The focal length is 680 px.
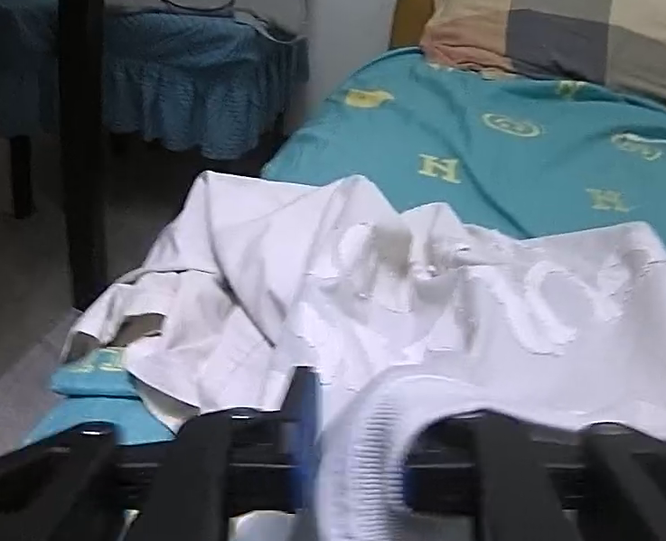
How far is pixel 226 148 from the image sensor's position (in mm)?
1150

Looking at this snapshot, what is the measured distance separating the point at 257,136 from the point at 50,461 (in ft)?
3.681

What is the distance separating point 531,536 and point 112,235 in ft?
4.136

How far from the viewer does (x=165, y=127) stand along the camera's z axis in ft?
3.774

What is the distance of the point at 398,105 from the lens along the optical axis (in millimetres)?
876

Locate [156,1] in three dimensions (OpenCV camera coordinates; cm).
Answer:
(-30.5, -45.5, 106.3)

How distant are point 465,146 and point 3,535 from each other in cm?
76.7

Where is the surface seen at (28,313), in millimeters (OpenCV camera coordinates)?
(-507, 79, 1046)

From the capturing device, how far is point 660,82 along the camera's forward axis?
96.9 cm

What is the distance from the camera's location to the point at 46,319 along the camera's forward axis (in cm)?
104.1

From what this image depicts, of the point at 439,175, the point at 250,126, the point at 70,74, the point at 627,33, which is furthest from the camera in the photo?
the point at 250,126

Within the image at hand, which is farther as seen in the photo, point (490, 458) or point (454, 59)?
point (454, 59)

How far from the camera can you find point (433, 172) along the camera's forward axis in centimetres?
73.0

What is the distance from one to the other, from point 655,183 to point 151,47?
2.633ft

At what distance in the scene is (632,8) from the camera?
98.6 centimetres

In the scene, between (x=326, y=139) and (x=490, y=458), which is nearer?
(x=490, y=458)

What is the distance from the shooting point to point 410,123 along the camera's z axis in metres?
0.836

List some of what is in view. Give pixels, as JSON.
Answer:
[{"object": "white shirt", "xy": [491, 307]}]
